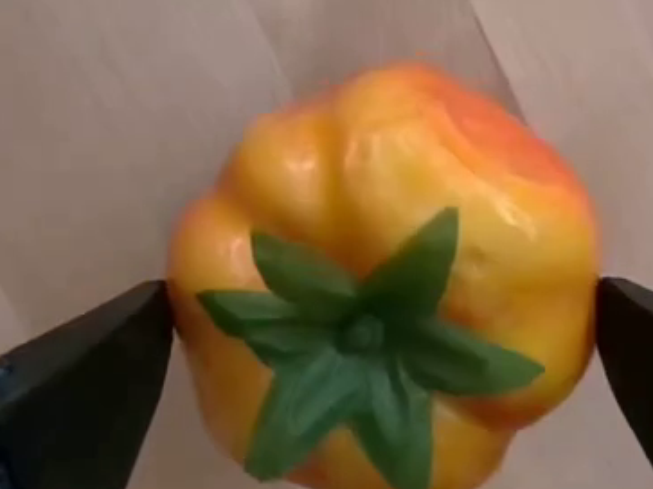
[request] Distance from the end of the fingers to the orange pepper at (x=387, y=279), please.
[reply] Roughly 20 mm.
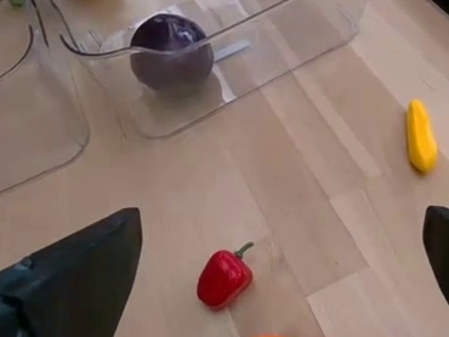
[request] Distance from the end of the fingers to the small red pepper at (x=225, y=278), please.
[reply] Roughly 146 mm.
